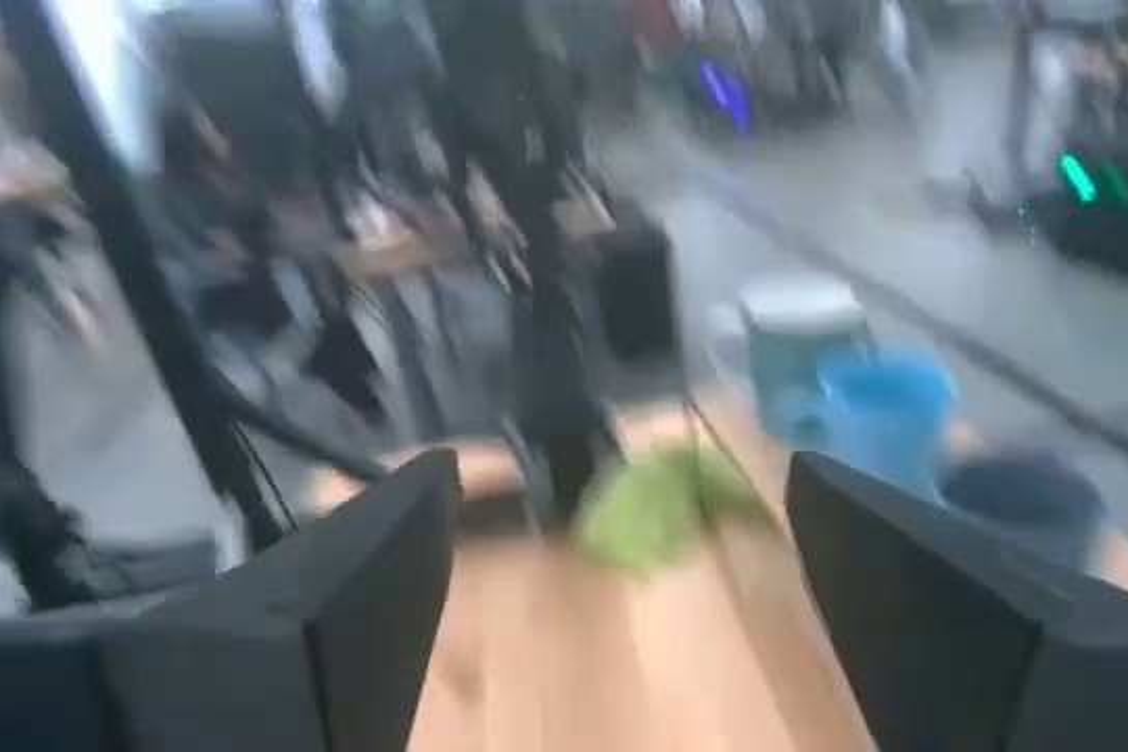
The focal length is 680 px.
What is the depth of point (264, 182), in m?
1.85
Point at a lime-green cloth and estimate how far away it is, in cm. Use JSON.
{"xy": [646, 498], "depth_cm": 72.2}
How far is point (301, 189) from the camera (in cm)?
187.7
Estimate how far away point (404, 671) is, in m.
0.09
